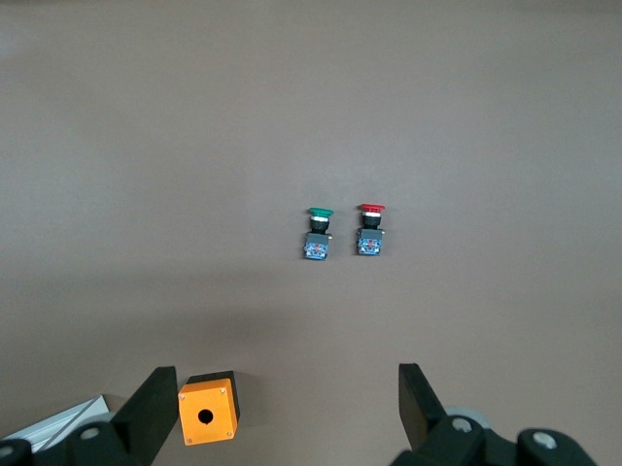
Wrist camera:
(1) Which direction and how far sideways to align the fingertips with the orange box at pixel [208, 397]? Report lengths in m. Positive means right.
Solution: -0.139
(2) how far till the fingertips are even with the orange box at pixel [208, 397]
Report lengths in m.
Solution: 0.362
